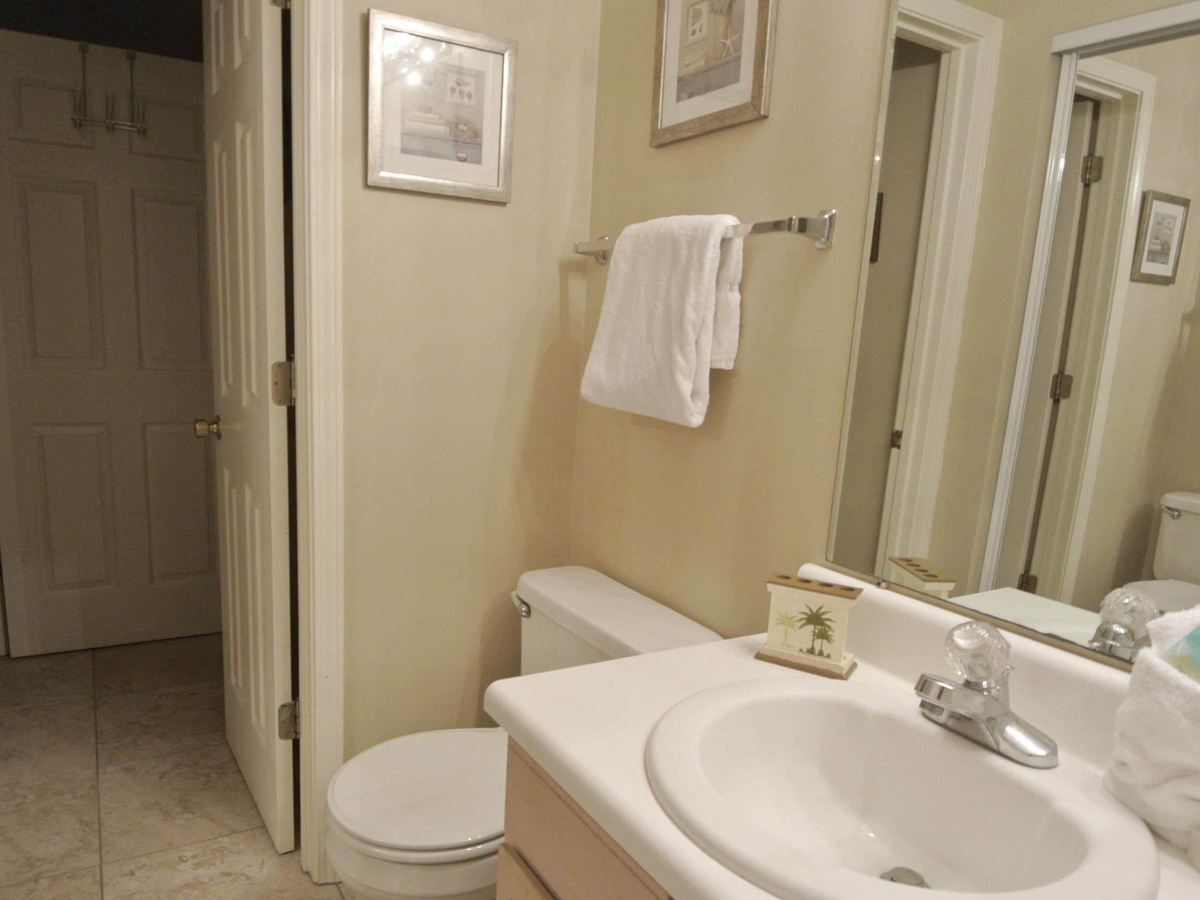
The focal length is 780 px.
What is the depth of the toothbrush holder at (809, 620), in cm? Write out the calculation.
Endpoints: (757, 652), (854, 666)
True size ≈ 14.5 cm
Size in the image = √((854 - 757)² + (666 - 652)²) = 98 px
Depth = focal length · true size / size in the image = 780 · 14.5 / 98 = 115.4 cm
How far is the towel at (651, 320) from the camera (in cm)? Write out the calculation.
Endpoints: (687, 215), (687, 426)
True size ≈ 39.9 cm
Size in the image = 426 - 215 = 211 px
Depth = focal length · true size / size in the image = 780 · 39.9 / 211 = 147.5 cm
